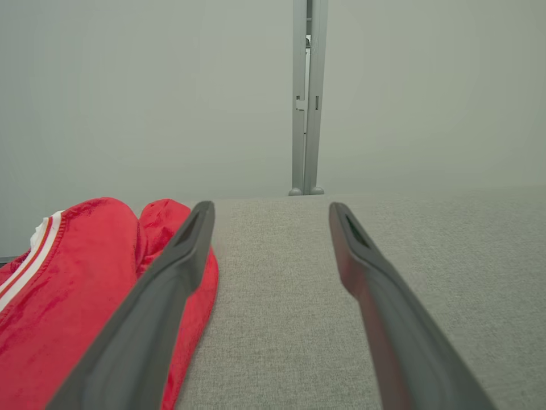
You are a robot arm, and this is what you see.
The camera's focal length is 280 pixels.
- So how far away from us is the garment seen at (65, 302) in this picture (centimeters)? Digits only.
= 22.1
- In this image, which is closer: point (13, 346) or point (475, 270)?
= point (13, 346)
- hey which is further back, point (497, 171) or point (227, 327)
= point (497, 171)
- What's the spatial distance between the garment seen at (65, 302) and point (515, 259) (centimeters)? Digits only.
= 46.4
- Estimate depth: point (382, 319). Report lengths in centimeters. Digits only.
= 6.8
